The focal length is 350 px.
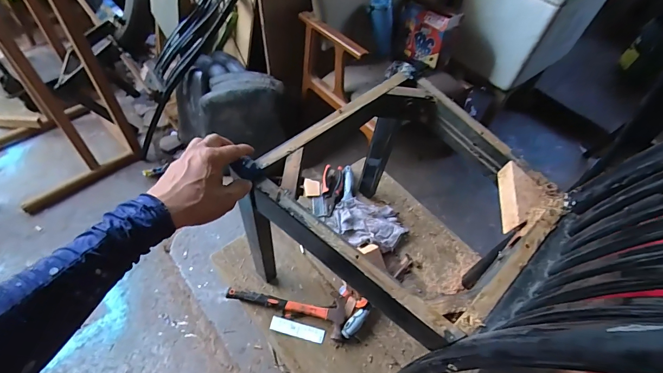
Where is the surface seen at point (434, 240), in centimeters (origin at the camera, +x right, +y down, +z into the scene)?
(28.3, 15.0, 95.5)

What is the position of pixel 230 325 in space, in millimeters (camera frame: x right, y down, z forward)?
(-361, 494, 1239)

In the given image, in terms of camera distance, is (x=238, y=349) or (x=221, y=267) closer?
(x=221, y=267)

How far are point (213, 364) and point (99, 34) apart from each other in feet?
5.638

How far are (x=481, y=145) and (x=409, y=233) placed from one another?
0.401 m

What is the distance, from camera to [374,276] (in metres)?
0.437

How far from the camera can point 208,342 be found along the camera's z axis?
4.242ft

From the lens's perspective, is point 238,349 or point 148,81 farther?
point 148,81

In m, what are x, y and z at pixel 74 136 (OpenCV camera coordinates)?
(-1.311, -0.256, 1.770)

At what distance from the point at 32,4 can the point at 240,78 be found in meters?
1.127

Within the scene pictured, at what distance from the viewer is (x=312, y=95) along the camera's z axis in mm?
1651

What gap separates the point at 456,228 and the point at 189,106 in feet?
4.578

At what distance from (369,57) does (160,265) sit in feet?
4.196

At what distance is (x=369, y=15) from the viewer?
1.462m

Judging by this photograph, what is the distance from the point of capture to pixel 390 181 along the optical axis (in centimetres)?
105.9

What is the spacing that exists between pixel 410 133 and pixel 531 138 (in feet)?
2.898

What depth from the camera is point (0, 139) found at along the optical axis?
1.936 metres

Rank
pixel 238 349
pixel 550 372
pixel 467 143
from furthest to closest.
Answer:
pixel 238 349 → pixel 550 372 → pixel 467 143

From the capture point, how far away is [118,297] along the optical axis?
4.592 ft

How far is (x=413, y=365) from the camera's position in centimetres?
54.0

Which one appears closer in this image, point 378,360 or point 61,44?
point 378,360

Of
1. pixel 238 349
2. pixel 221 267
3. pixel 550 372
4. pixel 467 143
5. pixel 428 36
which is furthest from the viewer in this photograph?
pixel 428 36

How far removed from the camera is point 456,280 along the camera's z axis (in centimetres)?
89.7
